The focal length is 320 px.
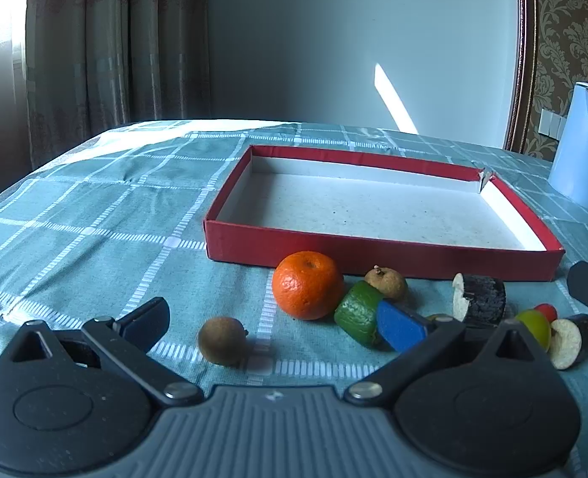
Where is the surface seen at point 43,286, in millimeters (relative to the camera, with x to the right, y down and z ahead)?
(-188, 39, 181)

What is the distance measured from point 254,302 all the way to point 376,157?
25.5cm

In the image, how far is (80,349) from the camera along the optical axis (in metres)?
0.077

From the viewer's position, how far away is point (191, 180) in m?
0.356

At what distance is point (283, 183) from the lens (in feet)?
1.162

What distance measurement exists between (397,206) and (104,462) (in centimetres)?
33.3

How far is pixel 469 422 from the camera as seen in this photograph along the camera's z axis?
4.7cm

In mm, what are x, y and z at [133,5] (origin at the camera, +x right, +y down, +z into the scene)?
(-505, -747, 705)

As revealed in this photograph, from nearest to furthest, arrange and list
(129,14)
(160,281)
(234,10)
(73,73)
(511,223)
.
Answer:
(160,281) < (511,223) < (73,73) < (129,14) < (234,10)

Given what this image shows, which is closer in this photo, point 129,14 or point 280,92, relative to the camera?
point 129,14

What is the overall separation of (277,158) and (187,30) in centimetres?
106.8

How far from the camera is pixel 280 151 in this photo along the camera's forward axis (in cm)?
37.0

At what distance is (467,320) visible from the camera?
0.573 feet

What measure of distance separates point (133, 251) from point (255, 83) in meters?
1.148

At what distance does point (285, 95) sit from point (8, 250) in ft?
3.808

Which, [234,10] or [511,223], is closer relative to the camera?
[511,223]

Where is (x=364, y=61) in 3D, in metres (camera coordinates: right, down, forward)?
(0.273, -0.653, 1.023)

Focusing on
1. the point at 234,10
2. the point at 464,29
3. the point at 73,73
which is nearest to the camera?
the point at 73,73

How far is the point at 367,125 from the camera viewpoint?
114.4 cm

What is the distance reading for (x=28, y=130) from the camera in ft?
1.742

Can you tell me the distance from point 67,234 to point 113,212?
5.7 centimetres

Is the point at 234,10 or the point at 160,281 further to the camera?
the point at 234,10

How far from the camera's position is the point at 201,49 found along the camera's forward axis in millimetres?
1120
